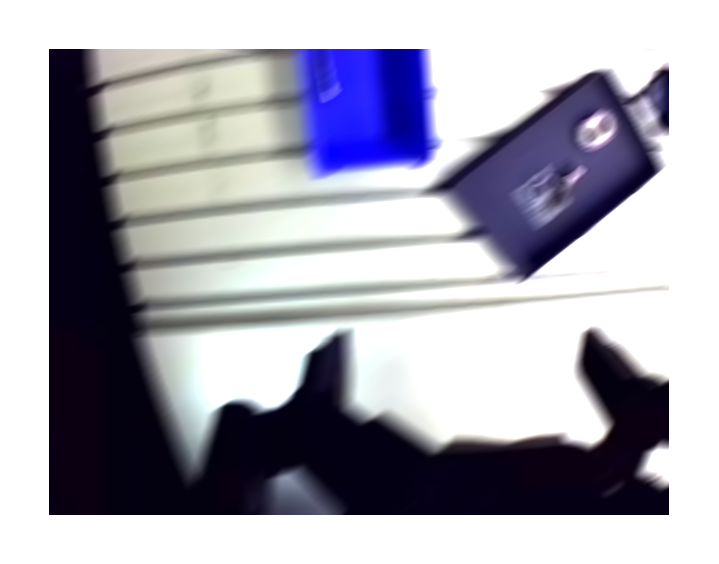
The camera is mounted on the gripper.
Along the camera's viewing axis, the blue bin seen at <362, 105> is 42.8 centimetres out.
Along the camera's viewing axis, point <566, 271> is 49.7 centimetres out.
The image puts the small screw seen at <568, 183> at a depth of 43.9 centimetres.
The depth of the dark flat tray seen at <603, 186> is 45.1 centimetres.
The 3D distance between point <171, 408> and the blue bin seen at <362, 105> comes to 41.9 centimetres.
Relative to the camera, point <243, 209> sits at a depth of 47.1 centimetres.
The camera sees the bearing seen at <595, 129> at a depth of 42.6 centimetres.
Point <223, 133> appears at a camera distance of 43.8 centimetres.
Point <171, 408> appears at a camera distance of 54.7 centimetres.
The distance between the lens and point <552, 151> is 43.9 centimetres.
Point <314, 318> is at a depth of 50.5 centimetres.
